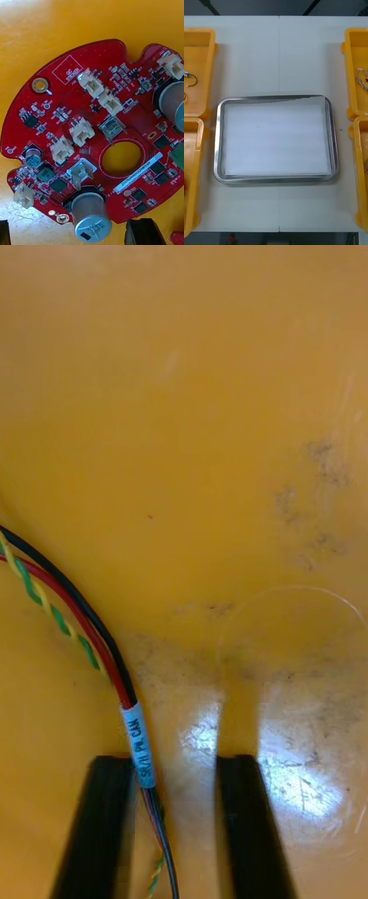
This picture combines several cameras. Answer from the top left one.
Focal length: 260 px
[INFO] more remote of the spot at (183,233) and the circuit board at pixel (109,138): the spot at (183,233)
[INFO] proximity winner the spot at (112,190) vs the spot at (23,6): the spot at (23,6)
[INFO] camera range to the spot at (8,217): 5.3 inches
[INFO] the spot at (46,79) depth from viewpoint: 3.7 inches
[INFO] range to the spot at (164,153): 4.8 inches
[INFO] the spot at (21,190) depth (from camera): 4.4 inches
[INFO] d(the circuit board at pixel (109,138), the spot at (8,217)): 2.9 inches
